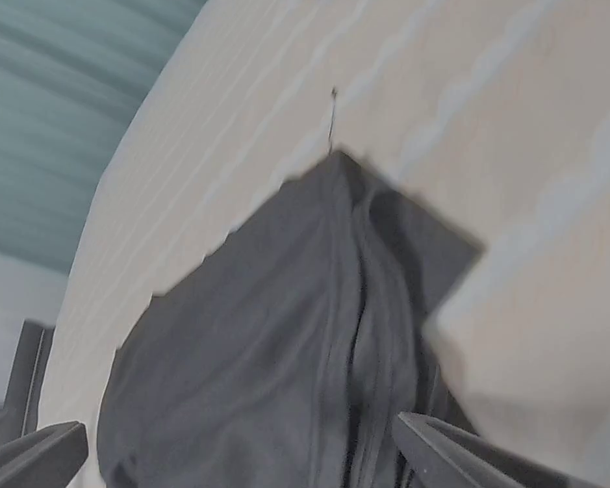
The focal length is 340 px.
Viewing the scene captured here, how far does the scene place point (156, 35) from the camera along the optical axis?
128.3 cm

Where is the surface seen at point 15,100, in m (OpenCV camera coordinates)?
(-1.425, -0.767, 1.239)

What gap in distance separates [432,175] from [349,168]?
4.3 cm

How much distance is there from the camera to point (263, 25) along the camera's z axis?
0.411m

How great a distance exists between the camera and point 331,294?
0.152 metres

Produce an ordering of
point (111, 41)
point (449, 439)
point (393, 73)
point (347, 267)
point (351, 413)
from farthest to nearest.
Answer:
point (111, 41)
point (393, 73)
point (347, 267)
point (351, 413)
point (449, 439)

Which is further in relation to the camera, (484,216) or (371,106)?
(371,106)

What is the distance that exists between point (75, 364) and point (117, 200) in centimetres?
41.5

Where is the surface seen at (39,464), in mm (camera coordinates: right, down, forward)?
(-58, 51, 52)

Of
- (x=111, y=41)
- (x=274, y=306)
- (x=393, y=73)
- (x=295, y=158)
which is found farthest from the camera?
(x=111, y=41)

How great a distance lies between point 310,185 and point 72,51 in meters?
1.697

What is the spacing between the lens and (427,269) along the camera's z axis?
0.448ft

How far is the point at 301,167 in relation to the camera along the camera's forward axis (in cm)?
23.5

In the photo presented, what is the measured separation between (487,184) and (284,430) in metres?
0.135

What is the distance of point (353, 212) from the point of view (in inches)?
6.38

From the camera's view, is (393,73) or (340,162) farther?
(393,73)

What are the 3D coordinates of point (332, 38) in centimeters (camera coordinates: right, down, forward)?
(2.9, -17.4, 26.7)

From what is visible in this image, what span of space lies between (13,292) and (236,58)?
2533 mm

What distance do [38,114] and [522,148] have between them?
1996 millimetres

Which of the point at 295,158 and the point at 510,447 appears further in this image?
the point at 295,158

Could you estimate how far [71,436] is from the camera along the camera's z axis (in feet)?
0.223

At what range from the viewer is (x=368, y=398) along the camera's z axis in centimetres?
12.6

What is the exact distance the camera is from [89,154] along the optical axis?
1.601m
